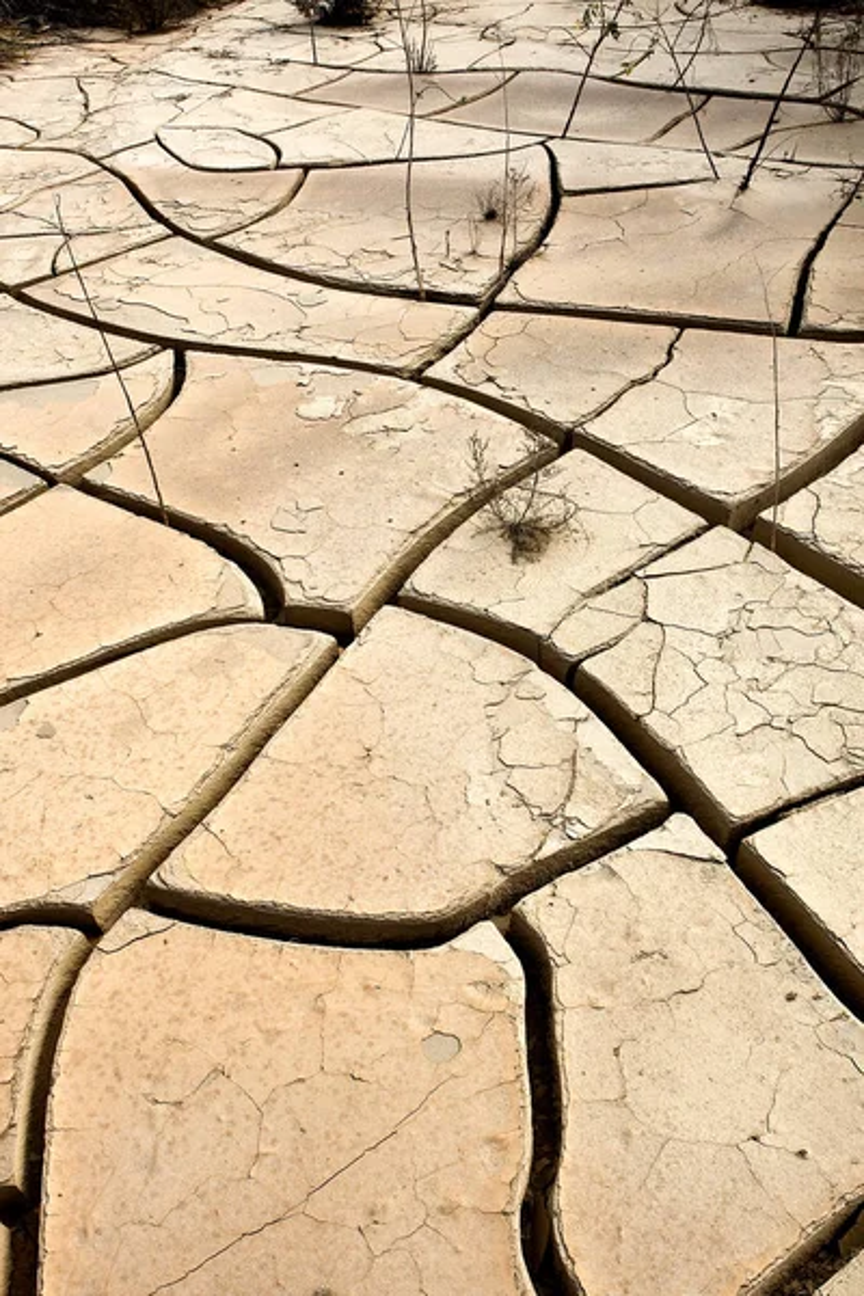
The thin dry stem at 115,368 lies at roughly 1.9 metres from the camera.
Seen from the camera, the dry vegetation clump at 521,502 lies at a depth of 1.8 metres.
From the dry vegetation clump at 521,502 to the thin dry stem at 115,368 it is 0.5 metres.
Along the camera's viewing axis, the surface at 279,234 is 2.4 metres out.
